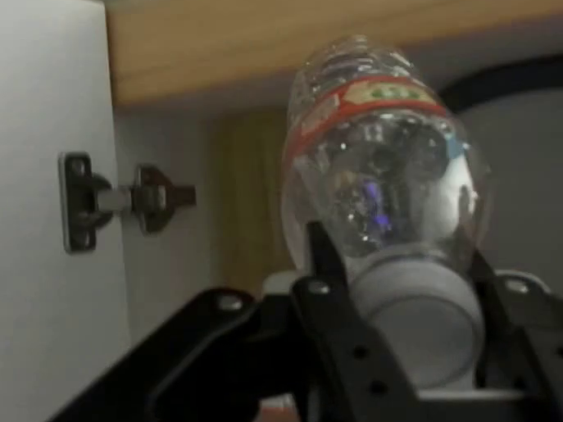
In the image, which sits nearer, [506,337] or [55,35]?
[506,337]

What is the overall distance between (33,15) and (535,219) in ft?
1.16

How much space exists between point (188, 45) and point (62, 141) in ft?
0.31

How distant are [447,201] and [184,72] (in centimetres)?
24.8

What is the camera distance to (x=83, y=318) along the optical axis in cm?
37.1

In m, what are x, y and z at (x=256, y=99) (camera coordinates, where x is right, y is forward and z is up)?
(-0.017, 0.410, 0.076)

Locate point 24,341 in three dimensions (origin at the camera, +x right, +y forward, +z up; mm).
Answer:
(-146, 341, -74)

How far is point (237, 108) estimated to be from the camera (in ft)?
1.43

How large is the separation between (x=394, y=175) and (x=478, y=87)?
0.25 metres

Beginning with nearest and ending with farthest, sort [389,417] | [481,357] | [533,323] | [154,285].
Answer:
[389,417] → [533,323] → [481,357] → [154,285]

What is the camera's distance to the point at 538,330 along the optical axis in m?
0.10

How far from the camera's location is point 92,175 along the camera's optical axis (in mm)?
373

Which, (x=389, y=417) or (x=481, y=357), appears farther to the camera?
(x=481, y=357)

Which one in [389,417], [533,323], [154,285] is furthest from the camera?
[154,285]

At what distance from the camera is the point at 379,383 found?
9.1cm

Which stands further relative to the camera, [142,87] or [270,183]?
[270,183]

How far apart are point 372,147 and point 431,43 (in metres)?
0.16

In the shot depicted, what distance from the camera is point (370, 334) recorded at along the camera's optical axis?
10.3cm

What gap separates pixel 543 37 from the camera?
0.31m

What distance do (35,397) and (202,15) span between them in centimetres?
24.2

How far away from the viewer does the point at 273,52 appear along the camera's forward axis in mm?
338

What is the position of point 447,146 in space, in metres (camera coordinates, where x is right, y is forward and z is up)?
(0.045, 0.165, 0.018)

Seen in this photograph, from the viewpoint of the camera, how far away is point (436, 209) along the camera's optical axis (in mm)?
154
